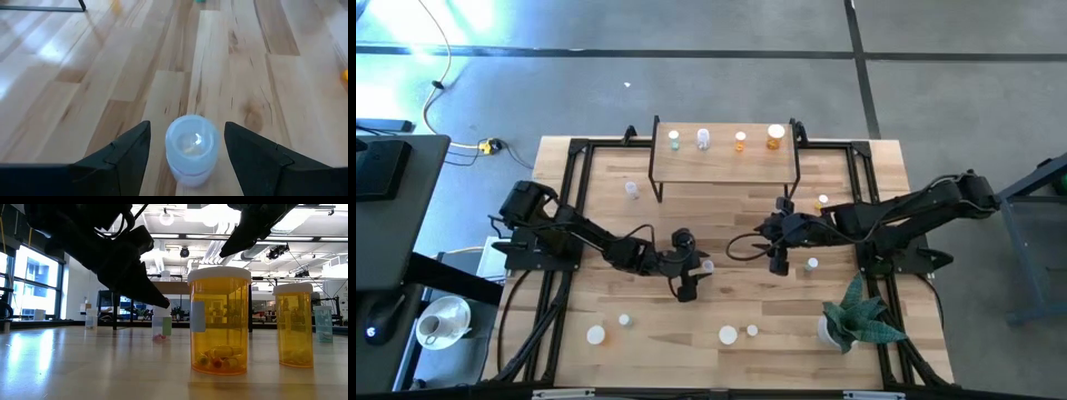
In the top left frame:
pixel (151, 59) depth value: 23.0 cm
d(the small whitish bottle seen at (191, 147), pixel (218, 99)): 9.8 cm
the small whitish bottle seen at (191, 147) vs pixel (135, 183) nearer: pixel (135, 183)
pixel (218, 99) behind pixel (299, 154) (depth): 12.2 cm
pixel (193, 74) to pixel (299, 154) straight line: 15.5 cm
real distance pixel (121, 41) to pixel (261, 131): 21.7 cm
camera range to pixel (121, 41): 25.7 cm
